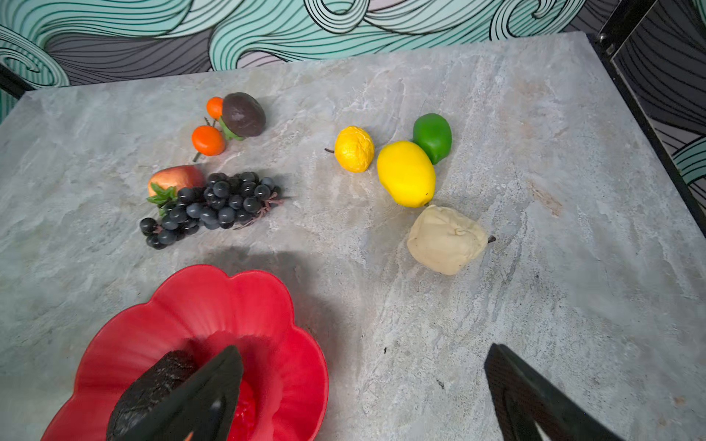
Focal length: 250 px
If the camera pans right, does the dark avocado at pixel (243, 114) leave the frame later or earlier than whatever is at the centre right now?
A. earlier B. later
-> A
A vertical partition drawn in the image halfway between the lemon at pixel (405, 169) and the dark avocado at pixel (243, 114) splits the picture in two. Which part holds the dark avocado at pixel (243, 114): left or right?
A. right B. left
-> B
